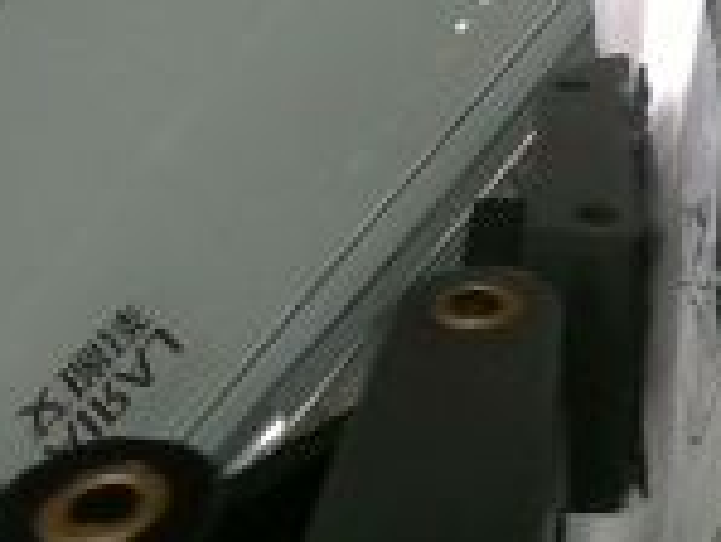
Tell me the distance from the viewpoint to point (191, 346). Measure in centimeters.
19.5cm
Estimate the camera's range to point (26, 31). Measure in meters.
0.226m
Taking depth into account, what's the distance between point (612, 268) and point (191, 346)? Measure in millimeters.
127mm
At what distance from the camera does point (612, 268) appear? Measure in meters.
0.077m
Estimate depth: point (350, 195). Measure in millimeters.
199mm
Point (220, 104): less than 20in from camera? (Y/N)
Y
